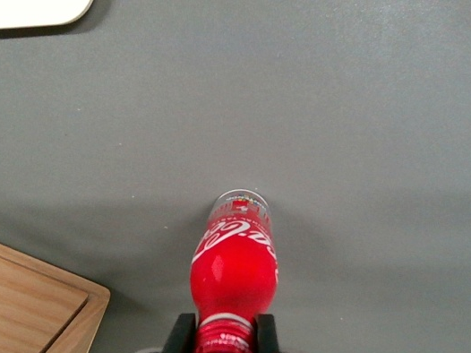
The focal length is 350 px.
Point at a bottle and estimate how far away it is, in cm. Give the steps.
Pixel: (234, 263)
Edges: (192, 296), (273, 296)
Span in pixels = 273 - 192 = 81 px
Actual span ≈ 4.2 cm
Distance = focal length * actual span / span in pixels = 350 * 4.2 / 81 = 18.1 cm
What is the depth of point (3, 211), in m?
0.30
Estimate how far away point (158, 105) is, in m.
0.28
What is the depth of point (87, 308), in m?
0.29
